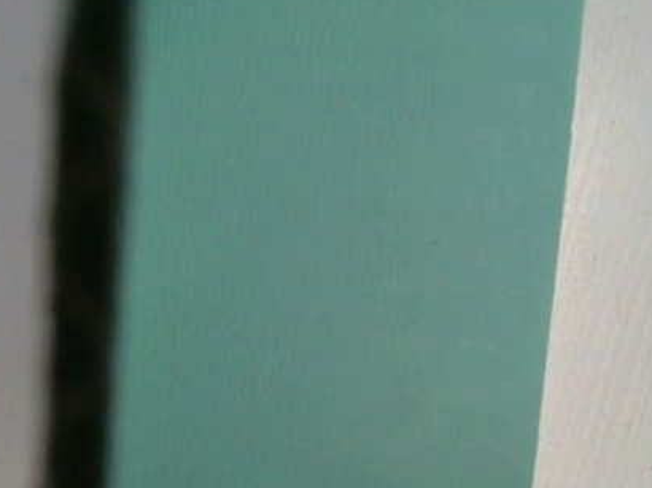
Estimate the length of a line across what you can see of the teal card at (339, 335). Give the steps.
Real size ≈ 4.1 cm
Edges: (123, 322), (545, 348)
Size in the image = √((545 - 123)² + (348 - 322)²) = 423 px
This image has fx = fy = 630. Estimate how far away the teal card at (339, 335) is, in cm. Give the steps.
Distance from the camera = focal length · real size / size in the image = 630 · 4.1 / 423 = 6.1 cm
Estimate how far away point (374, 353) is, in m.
0.06
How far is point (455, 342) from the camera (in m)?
0.06
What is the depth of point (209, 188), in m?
0.06
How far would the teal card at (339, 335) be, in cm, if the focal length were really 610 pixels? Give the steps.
Distance from the camera = focal length · real size / size in the image = 610 · 4.1 / 423 = 5.9 cm
